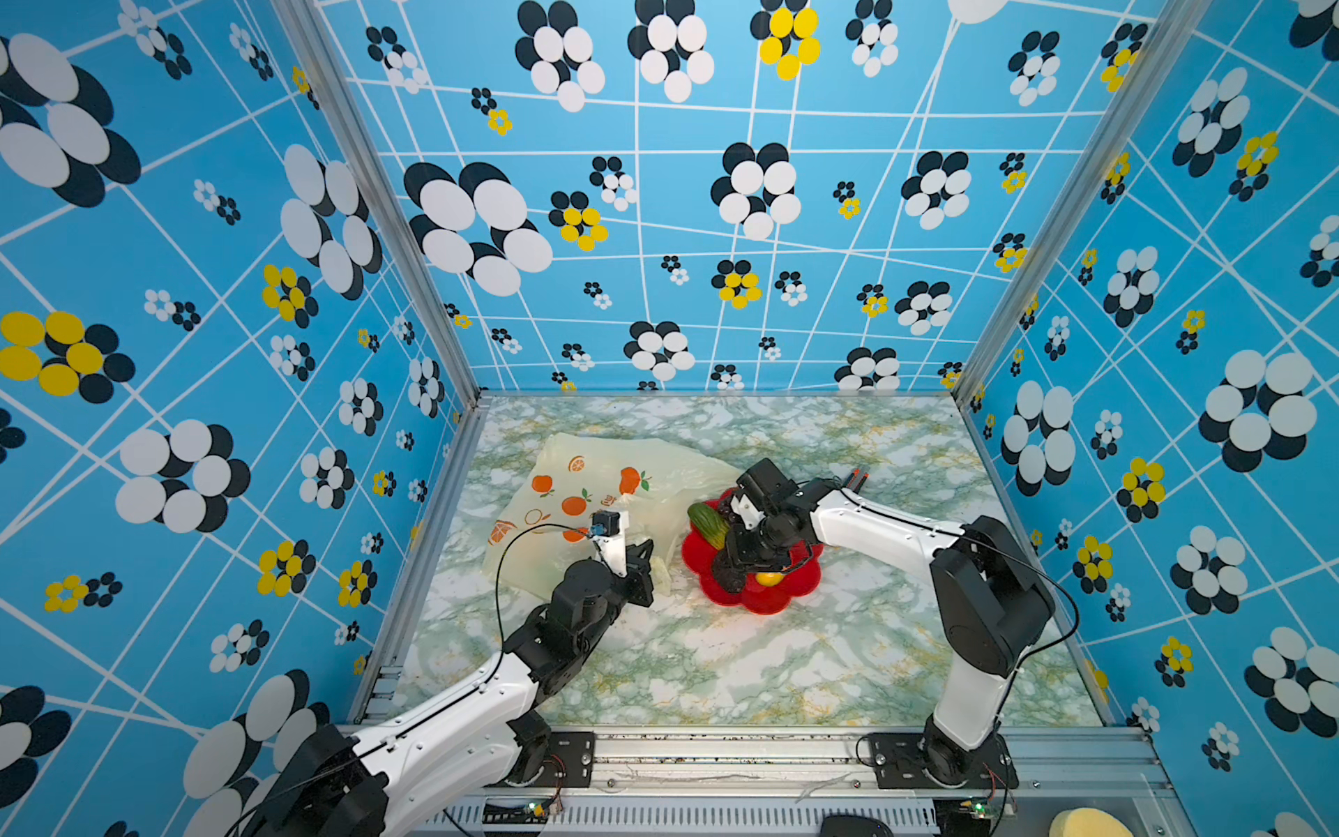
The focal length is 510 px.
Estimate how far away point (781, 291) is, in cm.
106.3
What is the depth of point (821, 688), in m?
0.819
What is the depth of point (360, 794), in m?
0.416
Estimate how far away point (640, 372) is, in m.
1.200
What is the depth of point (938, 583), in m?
0.497
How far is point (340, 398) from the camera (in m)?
0.818
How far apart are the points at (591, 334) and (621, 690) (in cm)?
72.0
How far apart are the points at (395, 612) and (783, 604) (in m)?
0.711
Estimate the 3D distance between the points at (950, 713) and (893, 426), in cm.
66.7
